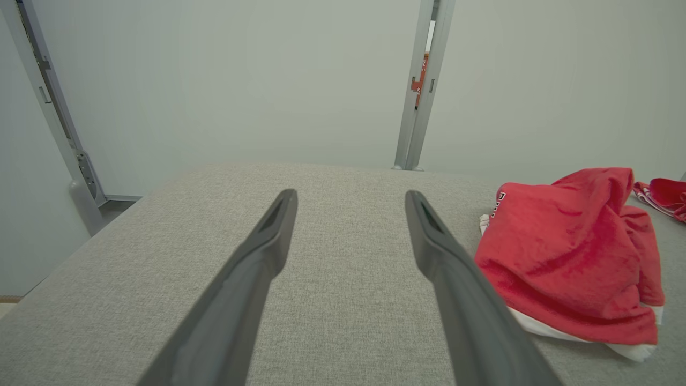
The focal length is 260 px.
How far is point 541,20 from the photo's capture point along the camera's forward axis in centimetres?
62.6

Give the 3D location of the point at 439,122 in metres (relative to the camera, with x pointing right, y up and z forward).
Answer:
(0.280, 0.179, 0.754)

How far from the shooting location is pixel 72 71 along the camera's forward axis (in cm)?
67.4

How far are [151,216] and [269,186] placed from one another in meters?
0.16

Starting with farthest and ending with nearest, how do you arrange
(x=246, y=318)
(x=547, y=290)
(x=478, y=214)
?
1. (x=478, y=214)
2. (x=547, y=290)
3. (x=246, y=318)

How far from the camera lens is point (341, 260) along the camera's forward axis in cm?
27.2

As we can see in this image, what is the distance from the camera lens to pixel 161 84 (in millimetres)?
699

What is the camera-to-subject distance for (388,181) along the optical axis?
0.43 meters

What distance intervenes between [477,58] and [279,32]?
0.51 m

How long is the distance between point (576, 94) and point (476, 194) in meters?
0.60

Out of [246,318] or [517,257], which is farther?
[517,257]

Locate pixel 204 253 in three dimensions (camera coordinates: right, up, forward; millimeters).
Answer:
(-145, -73, 273)

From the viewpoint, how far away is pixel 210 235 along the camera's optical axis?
299mm

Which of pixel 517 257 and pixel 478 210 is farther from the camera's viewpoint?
pixel 478 210

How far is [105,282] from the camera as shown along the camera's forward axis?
24.0 cm

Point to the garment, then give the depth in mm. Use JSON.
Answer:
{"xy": [568, 252], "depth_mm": 204}

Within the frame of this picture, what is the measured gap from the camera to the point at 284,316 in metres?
0.22

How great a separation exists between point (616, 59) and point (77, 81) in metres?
1.47
